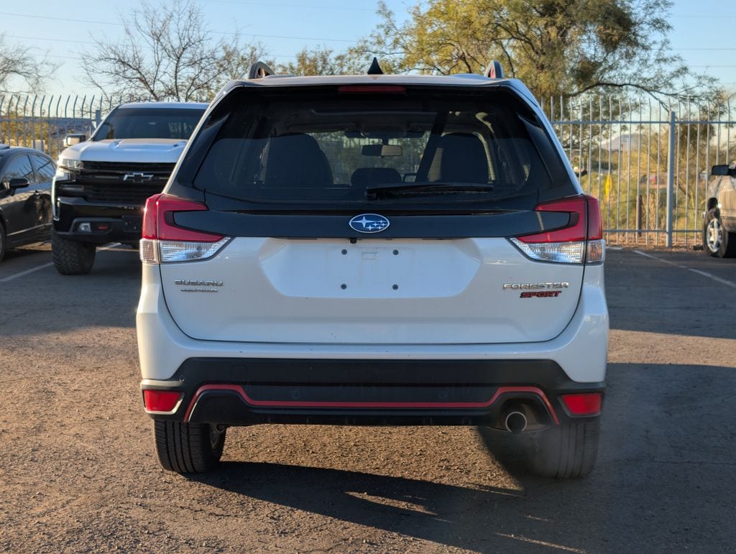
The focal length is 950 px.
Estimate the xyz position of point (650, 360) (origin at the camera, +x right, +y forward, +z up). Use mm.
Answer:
(2175, 7344, -643)

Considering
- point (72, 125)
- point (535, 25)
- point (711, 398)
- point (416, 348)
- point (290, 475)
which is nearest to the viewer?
point (416, 348)

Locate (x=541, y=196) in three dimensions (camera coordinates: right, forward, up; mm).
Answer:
(676, 3707, 313)

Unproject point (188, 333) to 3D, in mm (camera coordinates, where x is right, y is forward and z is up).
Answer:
(-704, 3740, -220)

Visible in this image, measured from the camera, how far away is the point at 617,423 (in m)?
5.54

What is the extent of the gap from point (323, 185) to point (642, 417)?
2.82m

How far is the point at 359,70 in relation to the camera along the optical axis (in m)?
32.1

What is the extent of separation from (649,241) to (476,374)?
18.3m

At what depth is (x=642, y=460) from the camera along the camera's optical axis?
4.82 metres

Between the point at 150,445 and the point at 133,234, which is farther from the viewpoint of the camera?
the point at 133,234

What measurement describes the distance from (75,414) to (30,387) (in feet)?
2.81

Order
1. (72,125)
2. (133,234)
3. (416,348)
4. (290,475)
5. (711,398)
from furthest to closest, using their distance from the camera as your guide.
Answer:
(72,125) → (133,234) → (711,398) → (290,475) → (416,348)

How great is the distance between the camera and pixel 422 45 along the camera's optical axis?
98.9 ft

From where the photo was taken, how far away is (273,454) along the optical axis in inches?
192

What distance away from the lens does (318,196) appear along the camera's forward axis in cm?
370

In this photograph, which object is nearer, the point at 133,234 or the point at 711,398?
the point at 711,398

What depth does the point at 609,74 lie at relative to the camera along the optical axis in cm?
3020

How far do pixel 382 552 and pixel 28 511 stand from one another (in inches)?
61.2

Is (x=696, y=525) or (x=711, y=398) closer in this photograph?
(x=696, y=525)

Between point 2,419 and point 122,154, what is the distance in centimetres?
617

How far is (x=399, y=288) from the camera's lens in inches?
143

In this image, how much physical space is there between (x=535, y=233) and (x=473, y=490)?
4.40 feet

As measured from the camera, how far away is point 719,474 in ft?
15.0
